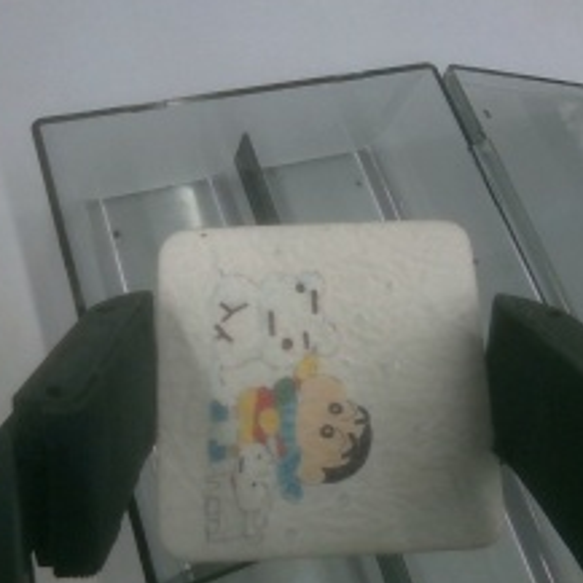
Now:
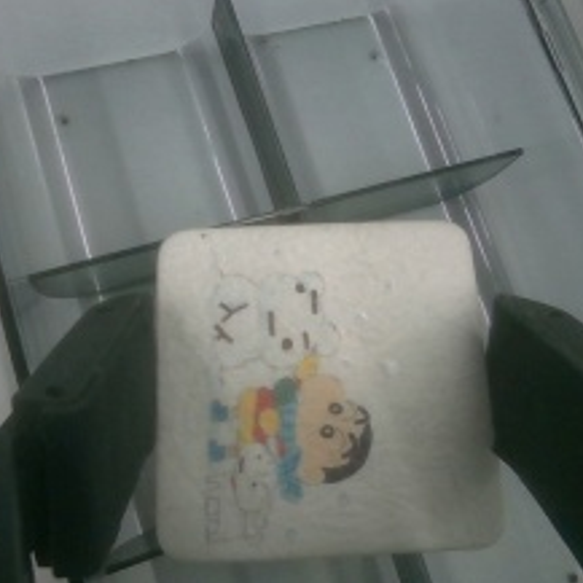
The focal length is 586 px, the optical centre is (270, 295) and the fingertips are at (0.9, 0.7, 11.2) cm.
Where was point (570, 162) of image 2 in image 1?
[510, 269]
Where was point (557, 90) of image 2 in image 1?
[498, 216]
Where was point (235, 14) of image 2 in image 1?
[254, 153]
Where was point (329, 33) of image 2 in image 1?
[323, 166]
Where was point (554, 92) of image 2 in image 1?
[496, 218]
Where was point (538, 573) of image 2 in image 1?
out of view
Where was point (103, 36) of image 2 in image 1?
[149, 169]
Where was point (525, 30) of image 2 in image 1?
[473, 173]
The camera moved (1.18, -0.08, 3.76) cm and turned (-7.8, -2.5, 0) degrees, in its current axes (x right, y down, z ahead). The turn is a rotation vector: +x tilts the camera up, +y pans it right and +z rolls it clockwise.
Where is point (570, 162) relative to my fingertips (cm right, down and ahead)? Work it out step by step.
In image 1: (510, 269)
Lens distortion: small
Without the rotation = (510, 269) rotated by (7.8, 2.5, 0) degrees = (545, 187)
Disparity in x = 545 - 570 = -25 px
Pixels from centre = 545 - 270 = 275 px
Depth = (focal length * move right - pixels from centre * move ahead) / disparity = (586 * 1.18 - 275 * 3.76) / (-25) = (691.48 - 1034) / (-25) = -342.52 / (-25) = 13.7 cm
Right of the camera = (x - centre x) * depth / focal length = (570 - 270) * 13.7 / 586 = 7.0 cm
Down from the camera = (y - centre y) * depth / focal length = (162 - 295) * 13.7 / 586 = -3.1 cm
Offset = (right, down, depth) - fingertips = (7.0, -3.1, 13.7) - (0.9, 0.7, 11.2) = (6.1, -3.8, 2.5) cm
Would the fingertips close on that exact spot? no
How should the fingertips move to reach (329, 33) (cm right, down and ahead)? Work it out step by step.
In image 1: (323, 166)
Lens distortion: small
Without the rotation = (323, 166) rotated by (7.8, 2.5, 0) degrees = (352, 78)
Disparity in y = 78 - 33 = 45 px
Pixels from centre = 78 - 295 = -217 px
Depth = (focal length * move down - pixels from centre * move ahead) / disparity = (586 * (-0.08) - (-217) * 3.76) / 45 = (-46.88 - (-815.92)) / 45 = 769.04 / 45 = 17.1 cm
Right of the camera = (x - centre x) * depth / focal length = (329 - 270) * 17.1 / 586 = 1.7 cm
Down from the camera = (y - centre y) * depth / focal length = (33 - 295) * 17.1 / 586 = -7.6 cm
Offset = (right, down, depth) - fingertips = (1.7, -7.6, 17.1) - (0.9, 0.7, 11.2) = (0.8, -8.3, 5.9) cm
Would the fingertips close on that exact spot? no
